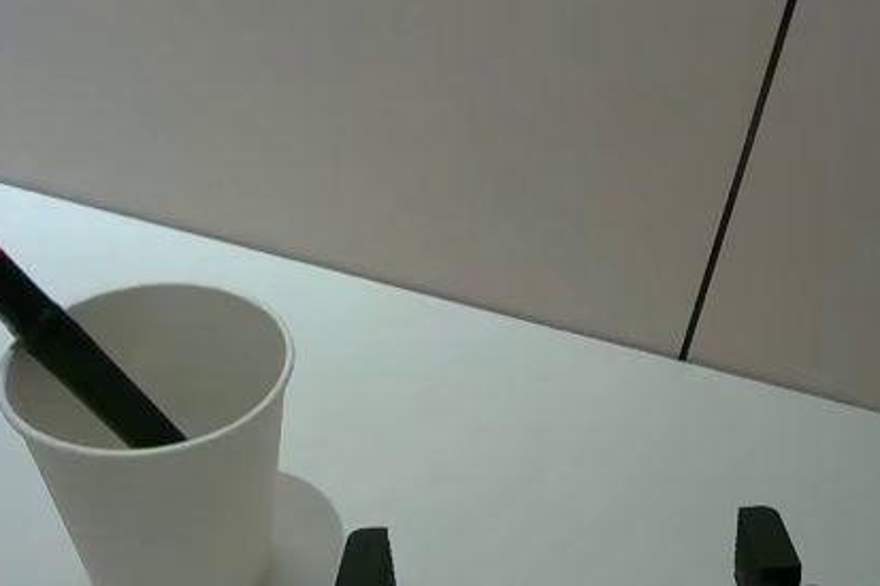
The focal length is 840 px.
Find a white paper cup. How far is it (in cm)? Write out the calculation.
Position in the image: (169, 525)
Edge pixels: (59, 510), (284, 393)
Span in the image = √((284 − 59)² + (510 − 393)²) = 254 px
Real span ≈ 8.1 cm
Depth = focal length × real span ÷ span in the image = 840 × 8.1 ÷ 254 = 26.8 cm
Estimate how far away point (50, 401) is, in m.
0.28
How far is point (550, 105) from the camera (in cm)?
43.7
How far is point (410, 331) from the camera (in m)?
0.49
